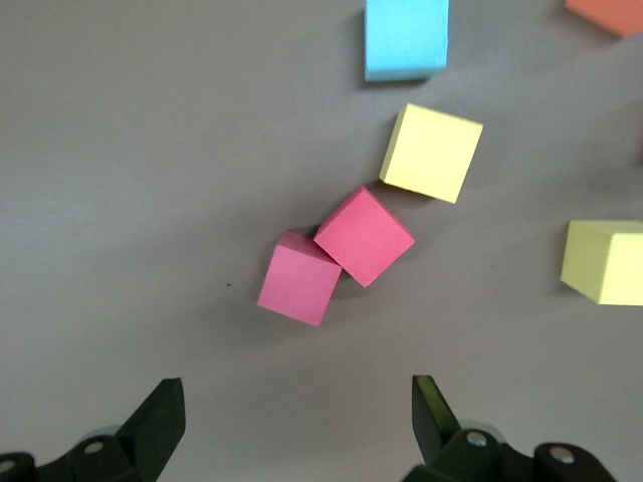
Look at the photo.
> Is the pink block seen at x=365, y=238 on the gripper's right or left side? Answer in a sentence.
For alignment with the pink block seen at x=365, y=238, the direction of travel is right.
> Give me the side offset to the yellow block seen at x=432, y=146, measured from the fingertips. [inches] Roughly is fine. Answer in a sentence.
Lining my fingers up with the yellow block seen at x=432, y=146 takes a sideways move of 4 in to the right.
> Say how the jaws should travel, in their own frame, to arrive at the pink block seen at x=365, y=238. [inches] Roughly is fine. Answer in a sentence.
Using the gripper's own axes, the move from the fingertips to the pink block seen at x=365, y=238 is 2 in to the right, 2 in up and 6 in forward.
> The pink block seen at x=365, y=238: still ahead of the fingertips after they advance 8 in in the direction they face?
No.
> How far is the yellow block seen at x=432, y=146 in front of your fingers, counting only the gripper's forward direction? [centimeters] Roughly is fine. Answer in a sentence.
Only counting the approach direction, the yellow block seen at x=432, y=146 is forward of the fingertip plane by 15 cm.
